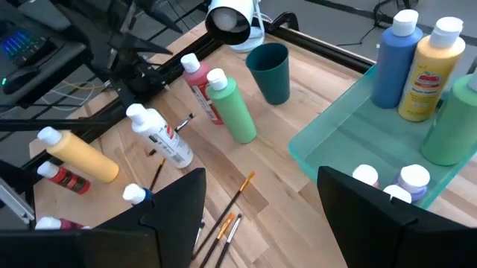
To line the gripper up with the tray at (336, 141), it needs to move 15cm right.
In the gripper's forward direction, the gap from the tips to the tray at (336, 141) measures 30cm.
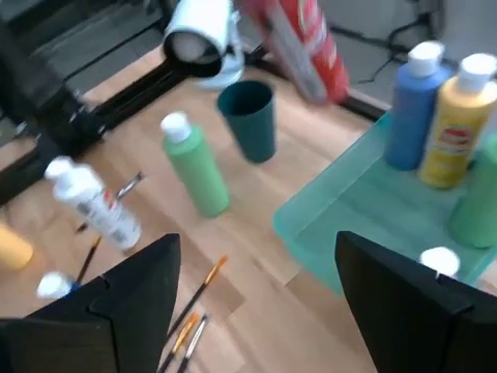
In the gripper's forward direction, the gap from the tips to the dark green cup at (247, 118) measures 34cm.
